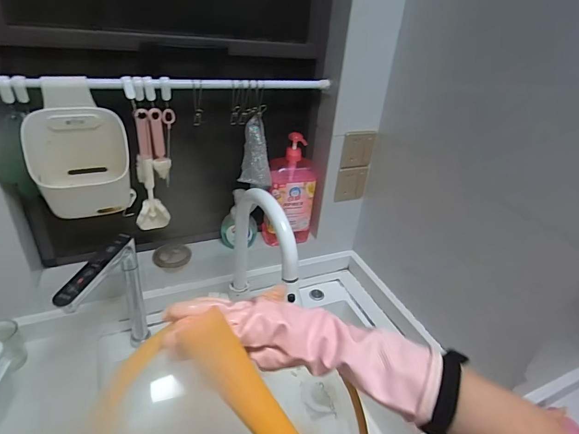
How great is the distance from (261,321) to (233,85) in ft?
1.689

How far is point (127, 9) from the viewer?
0.724 metres

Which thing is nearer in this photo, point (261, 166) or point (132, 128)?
point (132, 128)

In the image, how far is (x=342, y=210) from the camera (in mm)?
1315

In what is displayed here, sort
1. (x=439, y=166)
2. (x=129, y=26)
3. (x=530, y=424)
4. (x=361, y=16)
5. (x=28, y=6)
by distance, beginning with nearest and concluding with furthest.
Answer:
(x=530, y=424)
(x=28, y=6)
(x=129, y=26)
(x=361, y=16)
(x=439, y=166)

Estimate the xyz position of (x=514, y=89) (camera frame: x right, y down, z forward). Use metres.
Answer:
(0.550, -0.311, 0.874)

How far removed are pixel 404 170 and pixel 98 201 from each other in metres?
0.857

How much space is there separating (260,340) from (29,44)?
62.4 cm

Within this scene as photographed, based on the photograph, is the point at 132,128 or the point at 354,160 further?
the point at 354,160

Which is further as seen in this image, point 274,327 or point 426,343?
point 426,343

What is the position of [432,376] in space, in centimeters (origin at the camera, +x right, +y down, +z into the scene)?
(13.8, 15.3, 34.6)

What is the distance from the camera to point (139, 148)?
72.0 centimetres

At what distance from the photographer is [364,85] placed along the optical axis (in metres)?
0.969

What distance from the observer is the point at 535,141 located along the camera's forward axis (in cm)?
87.7

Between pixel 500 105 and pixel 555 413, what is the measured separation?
706mm

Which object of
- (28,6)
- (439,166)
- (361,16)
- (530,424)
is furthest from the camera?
(439,166)

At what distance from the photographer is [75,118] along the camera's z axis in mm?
649

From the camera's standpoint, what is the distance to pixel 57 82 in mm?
602

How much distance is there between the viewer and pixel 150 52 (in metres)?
0.663

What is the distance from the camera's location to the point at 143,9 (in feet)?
2.448

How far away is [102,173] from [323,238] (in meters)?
0.852

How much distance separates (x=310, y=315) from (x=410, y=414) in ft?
0.437

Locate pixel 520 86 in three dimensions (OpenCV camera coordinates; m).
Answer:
(0.553, -0.312, 0.855)
